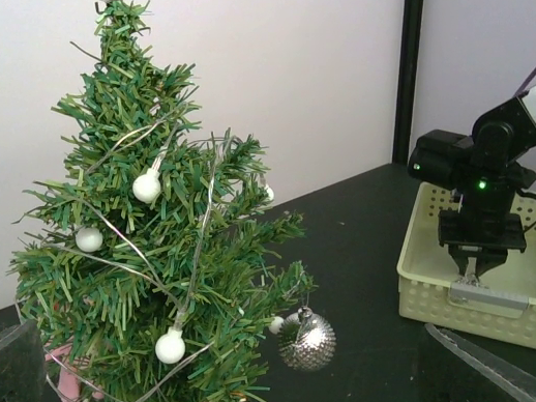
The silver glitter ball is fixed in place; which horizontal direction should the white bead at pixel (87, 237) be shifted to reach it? right
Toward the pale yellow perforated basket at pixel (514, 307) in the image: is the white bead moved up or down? down
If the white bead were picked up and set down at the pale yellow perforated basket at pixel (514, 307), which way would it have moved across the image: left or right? right
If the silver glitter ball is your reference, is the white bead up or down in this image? up
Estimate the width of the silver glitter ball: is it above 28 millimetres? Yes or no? yes
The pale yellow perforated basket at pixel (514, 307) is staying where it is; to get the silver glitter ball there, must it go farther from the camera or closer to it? farther
